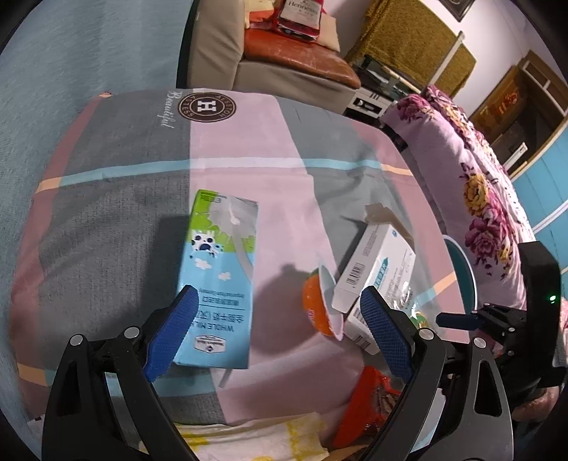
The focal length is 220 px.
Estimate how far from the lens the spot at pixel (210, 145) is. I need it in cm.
Looks like 22.7 centimeters.
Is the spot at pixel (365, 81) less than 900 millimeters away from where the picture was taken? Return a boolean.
false
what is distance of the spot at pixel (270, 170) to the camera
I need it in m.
Estimated at 0.236 meters.
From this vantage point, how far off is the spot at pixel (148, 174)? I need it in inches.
The spot at pixel (148, 174) sits about 7.3 inches away.
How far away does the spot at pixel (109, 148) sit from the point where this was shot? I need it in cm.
Somewhere near 18.3 centimeters.
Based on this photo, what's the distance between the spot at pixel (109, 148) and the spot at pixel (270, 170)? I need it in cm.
My estimate is 19.5 centimeters.
